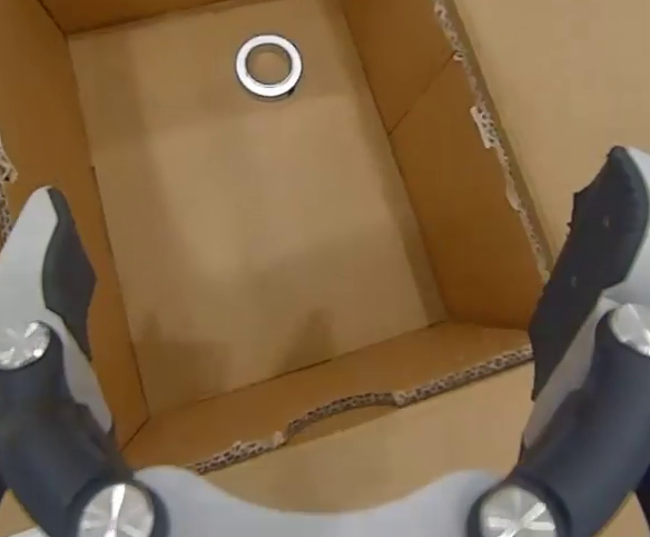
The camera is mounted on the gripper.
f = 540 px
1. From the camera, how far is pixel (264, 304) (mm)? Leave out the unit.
388
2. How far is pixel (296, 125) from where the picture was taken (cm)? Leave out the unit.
39.8
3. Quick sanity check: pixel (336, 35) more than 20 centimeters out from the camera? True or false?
True.
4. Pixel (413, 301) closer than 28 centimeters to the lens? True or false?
False.
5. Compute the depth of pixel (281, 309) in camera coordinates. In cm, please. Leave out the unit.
38.9
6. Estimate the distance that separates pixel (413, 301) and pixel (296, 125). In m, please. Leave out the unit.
0.159
